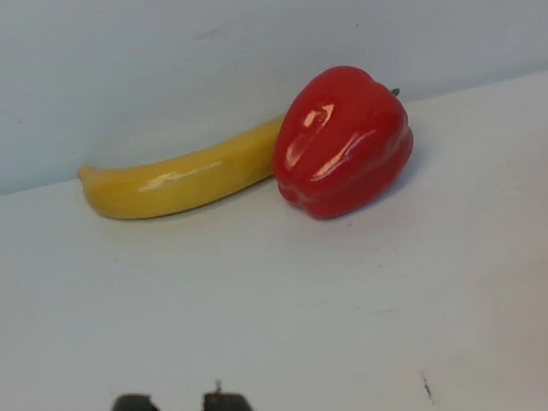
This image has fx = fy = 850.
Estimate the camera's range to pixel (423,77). Depth: 65.0 centimetres.
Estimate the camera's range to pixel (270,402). Depth: 44.1 centimetres.
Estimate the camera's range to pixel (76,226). Depth: 58.9 centimetres.
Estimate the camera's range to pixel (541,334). Depth: 45.7 centimetres.
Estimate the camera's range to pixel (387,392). Depth: 43.8 centimetres.
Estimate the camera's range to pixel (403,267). Depth: 51.0 centimetres.
